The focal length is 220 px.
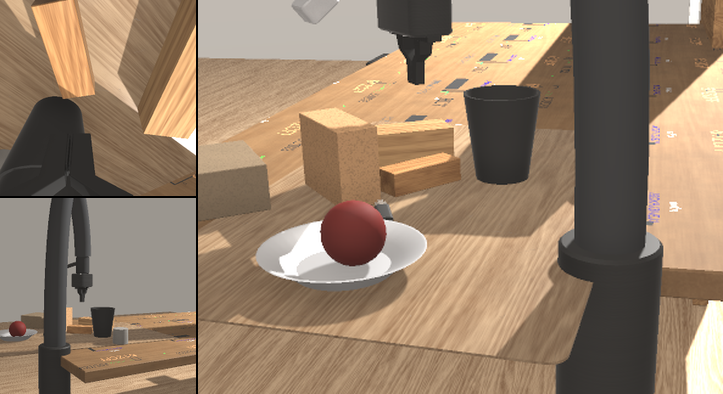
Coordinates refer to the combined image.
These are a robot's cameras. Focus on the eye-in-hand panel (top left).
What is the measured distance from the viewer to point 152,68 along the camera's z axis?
0.230 m

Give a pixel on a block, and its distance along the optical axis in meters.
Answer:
(65, 43), 0.181 meters

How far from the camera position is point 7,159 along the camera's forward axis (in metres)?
0.185

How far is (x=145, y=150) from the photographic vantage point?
1.040 feet

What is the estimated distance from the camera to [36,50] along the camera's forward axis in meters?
0.214

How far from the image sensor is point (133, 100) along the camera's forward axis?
0.846ft

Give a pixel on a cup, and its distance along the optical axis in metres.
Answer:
(34, 150), 0.178 metres

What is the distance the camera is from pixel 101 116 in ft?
0.896

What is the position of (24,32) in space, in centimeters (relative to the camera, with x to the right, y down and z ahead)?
(-6.8, -6.1, 20.2)

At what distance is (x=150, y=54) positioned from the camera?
0.723ft

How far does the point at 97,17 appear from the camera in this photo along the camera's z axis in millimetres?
195

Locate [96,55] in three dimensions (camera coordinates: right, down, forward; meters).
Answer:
(-0.001, -0.042, 0.219)
